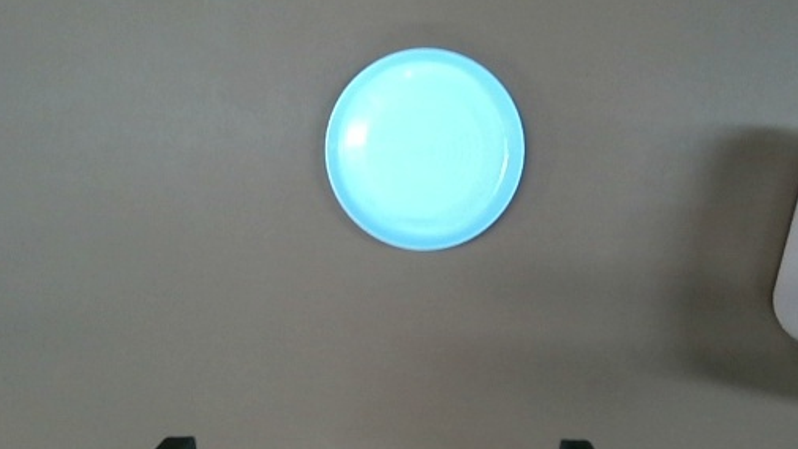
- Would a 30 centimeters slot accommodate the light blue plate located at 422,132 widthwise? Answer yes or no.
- yes
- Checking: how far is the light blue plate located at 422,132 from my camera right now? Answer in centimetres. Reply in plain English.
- Depth: 58.0 centimeters.
